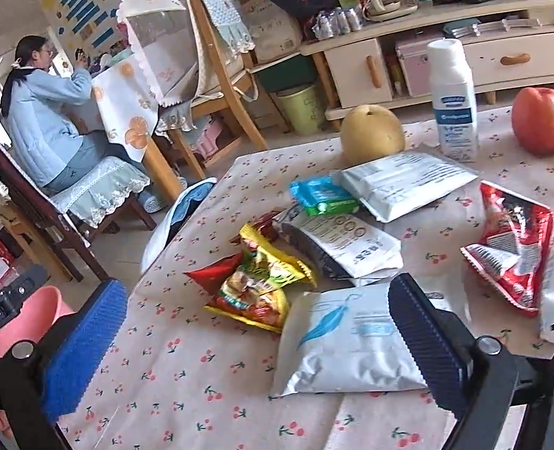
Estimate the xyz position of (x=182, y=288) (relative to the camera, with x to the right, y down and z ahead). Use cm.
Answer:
(-11.0, 7.6, 36.6)

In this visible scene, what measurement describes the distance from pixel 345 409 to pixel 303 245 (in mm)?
159

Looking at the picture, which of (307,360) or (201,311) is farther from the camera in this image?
(201,311)

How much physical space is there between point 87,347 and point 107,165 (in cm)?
141.9

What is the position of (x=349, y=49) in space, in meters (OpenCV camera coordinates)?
(0.312, -0.718, 1.189)

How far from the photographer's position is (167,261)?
0.421 meters

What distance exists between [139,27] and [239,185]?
0.993 metres

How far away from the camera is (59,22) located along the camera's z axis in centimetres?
187.3

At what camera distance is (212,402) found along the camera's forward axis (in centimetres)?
23.6

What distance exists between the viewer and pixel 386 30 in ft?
3.540

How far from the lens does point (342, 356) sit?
204 mm

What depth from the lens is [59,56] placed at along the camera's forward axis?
217.8 cm

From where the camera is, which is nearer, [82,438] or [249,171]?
[82,438]

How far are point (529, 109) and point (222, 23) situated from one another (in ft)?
4.141

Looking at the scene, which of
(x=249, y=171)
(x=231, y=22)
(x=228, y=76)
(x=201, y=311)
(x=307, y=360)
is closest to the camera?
(x=307, y=360)

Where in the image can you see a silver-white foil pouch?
(342,346)

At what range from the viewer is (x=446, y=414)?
6.32 inches

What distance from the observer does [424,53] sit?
105.7 cm
